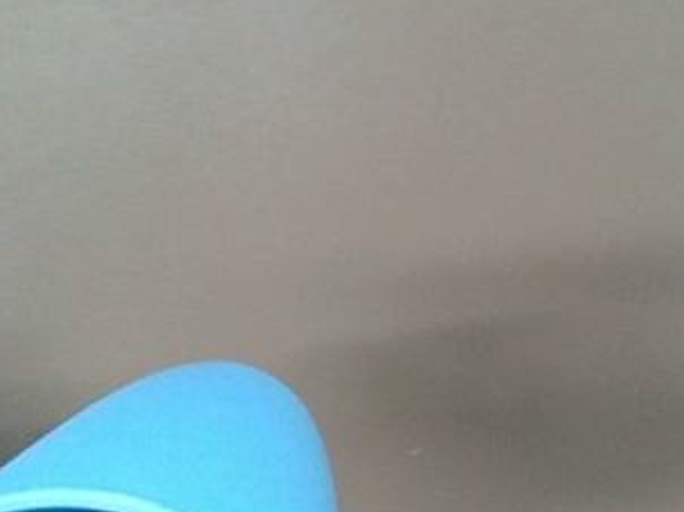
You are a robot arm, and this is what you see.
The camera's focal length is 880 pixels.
Q: Not the pixel distance, the real one: how far is the surface at (639,89) from the surface at (3,370)? (Unit: centimeters)
A: 30.5 cm
Q: I'd like to know the distance between the surface at (152,272) and the surface at (513,311). (Unit: centimeters)
A: 16.0 cm
Q: Where along the depth axis is the surface at (506,57), counting from the camera? (Unit: centimeters)
A: 37.2 cm
Q: Distance of the surface at (127,171) relative to the surface at (506,57)? (Unit: centimeters)
A: 16.6 cm
Q: Camera distance of the surface at (152,272)? (Unit: centimeters)
A: 38.9 cm
